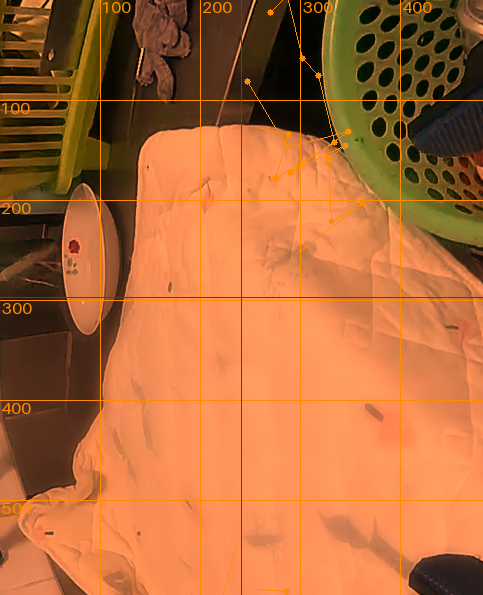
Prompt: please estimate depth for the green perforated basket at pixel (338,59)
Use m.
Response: 0.340 m.

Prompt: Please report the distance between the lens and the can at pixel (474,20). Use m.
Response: 0.312 m.

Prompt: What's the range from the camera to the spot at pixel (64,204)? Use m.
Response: 0.707 m.

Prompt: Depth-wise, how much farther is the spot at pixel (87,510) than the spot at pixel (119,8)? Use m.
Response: 0.157 m.

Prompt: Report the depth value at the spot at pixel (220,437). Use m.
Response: 0.417 m.

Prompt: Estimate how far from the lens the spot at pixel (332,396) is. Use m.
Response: 0.308 m.

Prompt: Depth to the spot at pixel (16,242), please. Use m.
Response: 0.788 m.

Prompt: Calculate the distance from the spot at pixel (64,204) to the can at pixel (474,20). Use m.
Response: 0.575 m.

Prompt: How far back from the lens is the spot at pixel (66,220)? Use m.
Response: 0.686 m.

